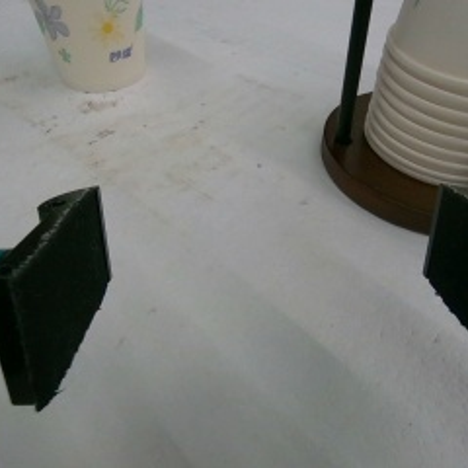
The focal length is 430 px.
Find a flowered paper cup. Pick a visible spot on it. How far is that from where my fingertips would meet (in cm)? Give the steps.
Where the fingertips would meet: pixel (267, 258), depth ≈ 11.2 cm
Flowered paper cup: pixel (92, 28), depth ≈ 22.3 cm
Forward = object depth − fingertip depth = 22.3 − 11.2 = 11.1 cm
Right of the fingertips ≈ -8.3 cm
Down from the fingertips ≈ -11.5 cm
Distance = √(forward² + right² + down²) = √(11.1² + (-8.3)² + (-11.5)²) = 18.0 cm
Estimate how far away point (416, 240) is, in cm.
16.9
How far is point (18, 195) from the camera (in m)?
0.186
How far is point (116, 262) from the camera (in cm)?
15.9
